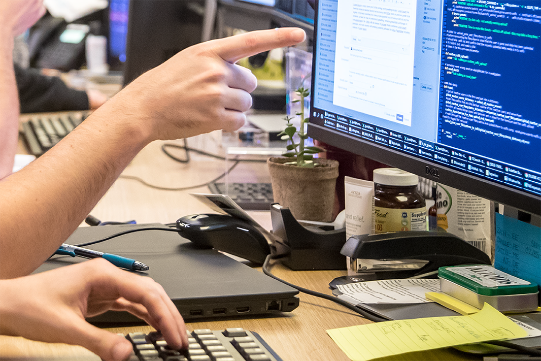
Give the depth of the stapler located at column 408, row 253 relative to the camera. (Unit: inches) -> Around 41.5 in
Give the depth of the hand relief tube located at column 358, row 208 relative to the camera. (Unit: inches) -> Around 44.5 in
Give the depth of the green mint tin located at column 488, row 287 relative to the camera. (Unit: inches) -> Around 37.7 in
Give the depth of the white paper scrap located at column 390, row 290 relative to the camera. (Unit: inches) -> Around 40.7 in
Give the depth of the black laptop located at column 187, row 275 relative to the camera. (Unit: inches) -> Around 40.5 in
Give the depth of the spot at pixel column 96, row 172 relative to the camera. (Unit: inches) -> Around 38.1 in
